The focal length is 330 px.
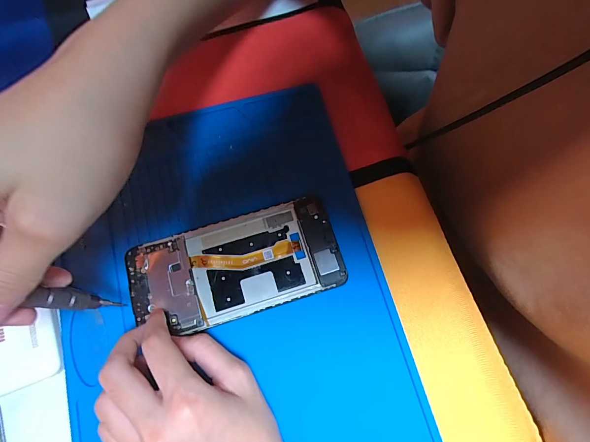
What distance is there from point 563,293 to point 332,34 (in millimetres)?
271

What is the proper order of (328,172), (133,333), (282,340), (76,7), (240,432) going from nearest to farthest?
(240,432) < (133,333) < (282,340) < (328,172) < (76,7)

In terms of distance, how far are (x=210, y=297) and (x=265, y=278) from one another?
4.1 cm

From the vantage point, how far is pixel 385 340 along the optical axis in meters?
0.240

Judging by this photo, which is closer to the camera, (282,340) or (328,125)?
(282,340)

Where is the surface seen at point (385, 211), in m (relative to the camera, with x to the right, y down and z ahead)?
(0.071, -0.007, 0.257)

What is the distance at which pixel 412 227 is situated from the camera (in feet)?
0.842

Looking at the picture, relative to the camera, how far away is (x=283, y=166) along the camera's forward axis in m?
0.262

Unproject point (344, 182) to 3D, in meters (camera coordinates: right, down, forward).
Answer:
(0.040, -0.030, 0.259)

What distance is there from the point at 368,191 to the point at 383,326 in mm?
103

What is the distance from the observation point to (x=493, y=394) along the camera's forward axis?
0.235m

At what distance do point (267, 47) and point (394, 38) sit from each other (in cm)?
29.7

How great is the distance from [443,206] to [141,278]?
0.939 feet

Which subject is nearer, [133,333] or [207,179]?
[133,333]

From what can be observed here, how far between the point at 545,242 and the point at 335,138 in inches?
6.69

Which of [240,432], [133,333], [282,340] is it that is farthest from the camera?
[282,340]

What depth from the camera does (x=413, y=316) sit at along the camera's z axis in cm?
25.8

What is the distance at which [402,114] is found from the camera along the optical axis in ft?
1.857

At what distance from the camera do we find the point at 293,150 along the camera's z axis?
26.7 cm

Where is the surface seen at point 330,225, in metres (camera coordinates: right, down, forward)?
(0.026, 0.003, 0.240)

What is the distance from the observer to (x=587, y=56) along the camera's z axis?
167 mm

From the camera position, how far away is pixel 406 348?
9.36 inches

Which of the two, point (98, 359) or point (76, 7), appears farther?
point (76, 7)
